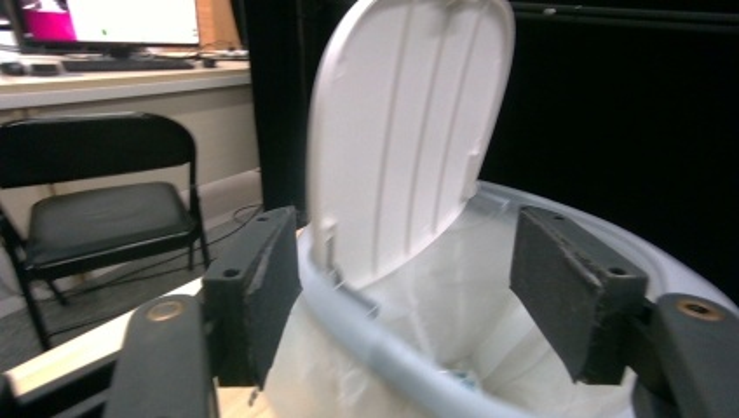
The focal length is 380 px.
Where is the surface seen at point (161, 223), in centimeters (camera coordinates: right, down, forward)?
(-59.7, 4.1, 107.8)

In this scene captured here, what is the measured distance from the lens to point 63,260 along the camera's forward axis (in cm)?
92.5

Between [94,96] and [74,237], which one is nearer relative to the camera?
[74,237]

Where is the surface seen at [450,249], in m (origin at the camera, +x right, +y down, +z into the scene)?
(0.066, 0.033, 0.308)

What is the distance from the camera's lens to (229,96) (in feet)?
5.41

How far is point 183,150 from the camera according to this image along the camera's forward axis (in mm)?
995

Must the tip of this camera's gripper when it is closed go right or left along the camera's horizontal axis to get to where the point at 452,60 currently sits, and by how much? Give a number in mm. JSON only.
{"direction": "right", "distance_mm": 33}

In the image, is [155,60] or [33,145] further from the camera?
[155,60]

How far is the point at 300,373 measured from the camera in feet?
0.58

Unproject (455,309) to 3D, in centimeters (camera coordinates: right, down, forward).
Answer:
(7.3, 8.5, 32.1)

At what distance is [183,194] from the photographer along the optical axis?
5.305 feet

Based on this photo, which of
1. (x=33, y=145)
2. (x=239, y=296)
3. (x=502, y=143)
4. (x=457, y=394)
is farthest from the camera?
(x=502, y=143)

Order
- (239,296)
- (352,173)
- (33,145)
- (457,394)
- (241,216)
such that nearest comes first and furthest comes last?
(239,296) < (457,394) < (352,173) < (33,145) < (241,216)

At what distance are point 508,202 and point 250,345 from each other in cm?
23.8

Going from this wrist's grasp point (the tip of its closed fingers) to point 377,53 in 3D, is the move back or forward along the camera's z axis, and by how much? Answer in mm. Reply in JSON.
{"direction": "forward", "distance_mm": 34}

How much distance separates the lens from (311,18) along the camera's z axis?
4.496 feet

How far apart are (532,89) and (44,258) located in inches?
53.51

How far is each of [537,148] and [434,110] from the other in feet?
3.46

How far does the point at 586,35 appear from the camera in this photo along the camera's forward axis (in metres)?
0.97

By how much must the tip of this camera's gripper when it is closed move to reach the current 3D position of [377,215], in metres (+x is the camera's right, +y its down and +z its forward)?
(-0.006, -0.004, 0.085)

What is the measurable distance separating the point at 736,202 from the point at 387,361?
3.837 ft

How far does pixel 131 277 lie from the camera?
1.47 m

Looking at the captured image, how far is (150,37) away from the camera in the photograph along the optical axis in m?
1.57

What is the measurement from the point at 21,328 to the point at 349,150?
159.2 cm

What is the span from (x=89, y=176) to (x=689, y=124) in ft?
4.77

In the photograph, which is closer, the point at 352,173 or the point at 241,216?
the point at 352,173

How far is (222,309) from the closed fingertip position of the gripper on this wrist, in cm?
5.8
